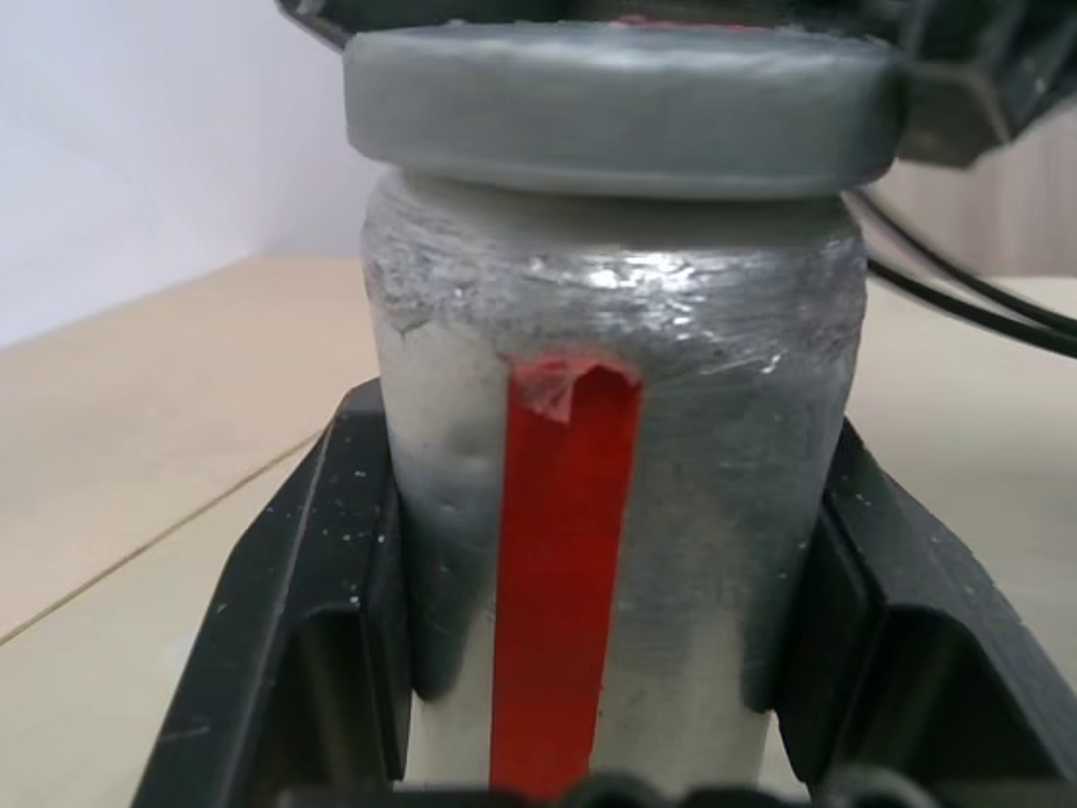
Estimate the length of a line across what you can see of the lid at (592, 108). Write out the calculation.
True size: about 4.2 cm
Endpoints: (345, 97), (895, 122)
Size in the image = sqrt((895 - 345)^2 + (122 - 97)^2) = 551 px
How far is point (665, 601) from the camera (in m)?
0.062
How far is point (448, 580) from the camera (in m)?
0.068
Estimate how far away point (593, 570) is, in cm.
6.0
